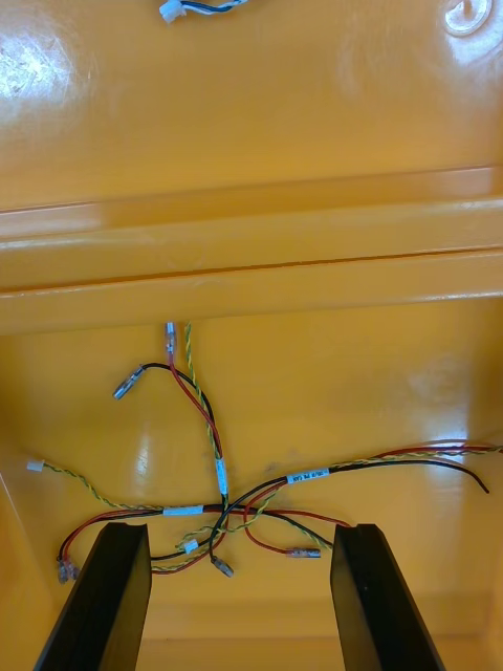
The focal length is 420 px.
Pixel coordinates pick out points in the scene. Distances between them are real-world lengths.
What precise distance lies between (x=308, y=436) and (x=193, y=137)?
156mm

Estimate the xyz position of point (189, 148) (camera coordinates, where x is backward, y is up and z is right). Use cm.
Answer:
(-17.0, 7.7, -2.2)

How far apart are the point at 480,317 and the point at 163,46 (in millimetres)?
180

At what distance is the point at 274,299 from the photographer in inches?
5.00

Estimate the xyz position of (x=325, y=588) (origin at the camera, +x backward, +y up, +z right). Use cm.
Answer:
(-26.7, -16.5, 5.4)

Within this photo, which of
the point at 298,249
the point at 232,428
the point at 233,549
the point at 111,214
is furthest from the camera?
the point at 233,549

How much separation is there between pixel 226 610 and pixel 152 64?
31.8 cm

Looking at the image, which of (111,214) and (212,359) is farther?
(212,359)

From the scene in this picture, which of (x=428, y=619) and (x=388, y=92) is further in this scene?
(x=428, y=619)

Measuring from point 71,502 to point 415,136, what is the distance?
10.39 inches

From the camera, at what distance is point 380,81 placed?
159 mm

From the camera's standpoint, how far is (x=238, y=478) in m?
0.23

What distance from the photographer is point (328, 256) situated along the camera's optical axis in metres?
0.12

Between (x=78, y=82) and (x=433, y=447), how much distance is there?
0.24 metres

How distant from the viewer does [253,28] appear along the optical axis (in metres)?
0.15

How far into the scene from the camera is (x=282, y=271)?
0.406ft

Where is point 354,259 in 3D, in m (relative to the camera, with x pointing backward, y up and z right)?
(-0.123, 0.022, 0.033)

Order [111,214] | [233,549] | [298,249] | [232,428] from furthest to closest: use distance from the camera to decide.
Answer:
[233,549], [232,428], [111,214], [298,249]

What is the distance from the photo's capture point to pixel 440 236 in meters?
0.12

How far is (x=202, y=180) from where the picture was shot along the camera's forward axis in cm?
17.5

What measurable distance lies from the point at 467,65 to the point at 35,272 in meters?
0.17

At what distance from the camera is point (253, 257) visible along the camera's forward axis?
0.403 ft
